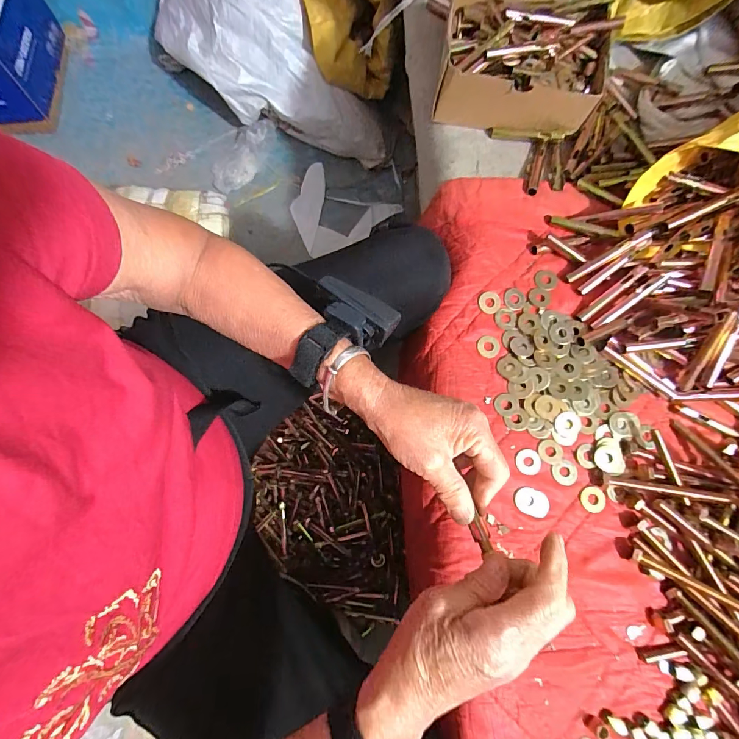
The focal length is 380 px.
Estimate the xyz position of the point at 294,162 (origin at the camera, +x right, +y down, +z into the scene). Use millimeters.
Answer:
(-196, -525, 976)

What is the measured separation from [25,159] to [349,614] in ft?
2.532

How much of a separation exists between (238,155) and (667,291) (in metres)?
0.964

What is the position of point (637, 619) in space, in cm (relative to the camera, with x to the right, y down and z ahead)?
(24.6, 23.2, 35.8)

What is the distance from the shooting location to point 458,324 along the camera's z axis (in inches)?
16.68

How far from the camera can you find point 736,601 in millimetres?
335

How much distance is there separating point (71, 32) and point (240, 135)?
0.541m

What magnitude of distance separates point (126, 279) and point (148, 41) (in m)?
1.195

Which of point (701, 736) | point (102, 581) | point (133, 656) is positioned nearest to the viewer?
point (102, 581)

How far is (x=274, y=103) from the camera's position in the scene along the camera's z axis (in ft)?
2.810

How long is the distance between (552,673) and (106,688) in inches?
13.87

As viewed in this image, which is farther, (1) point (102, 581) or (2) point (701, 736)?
(2) point (701, 736)

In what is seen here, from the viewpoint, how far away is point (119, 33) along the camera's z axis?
100.8 centimetres

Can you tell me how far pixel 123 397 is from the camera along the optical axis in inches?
9.32

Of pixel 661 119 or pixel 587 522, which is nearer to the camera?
pixel 587 522

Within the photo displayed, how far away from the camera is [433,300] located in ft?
1.359

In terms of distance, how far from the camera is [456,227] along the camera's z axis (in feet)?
1.526

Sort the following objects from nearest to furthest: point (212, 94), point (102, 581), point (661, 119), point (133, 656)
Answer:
point (102, 581)
point (133, 656)
point (661, 119)
point (212, 94)

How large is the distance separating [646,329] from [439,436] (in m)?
0.292

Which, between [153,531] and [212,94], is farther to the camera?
[212,94]

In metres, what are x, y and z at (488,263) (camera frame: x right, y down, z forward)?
(0.132, -0.119, 0.442)

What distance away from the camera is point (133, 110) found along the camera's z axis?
39.88 inches

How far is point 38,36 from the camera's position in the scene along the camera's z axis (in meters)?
0.898
